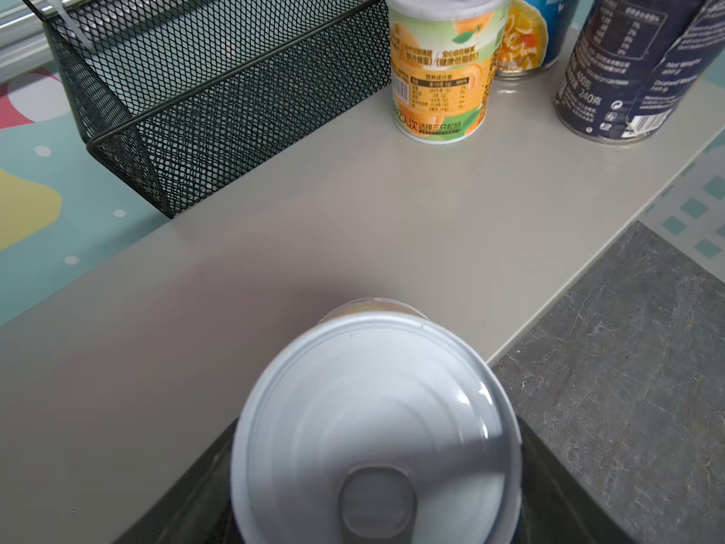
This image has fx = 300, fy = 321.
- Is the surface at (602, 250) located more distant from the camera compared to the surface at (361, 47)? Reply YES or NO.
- NO
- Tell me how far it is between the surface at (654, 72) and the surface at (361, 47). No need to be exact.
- Close to 192 mm.
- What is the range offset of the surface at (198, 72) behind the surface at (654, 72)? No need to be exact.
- Around 187 mm, I think.
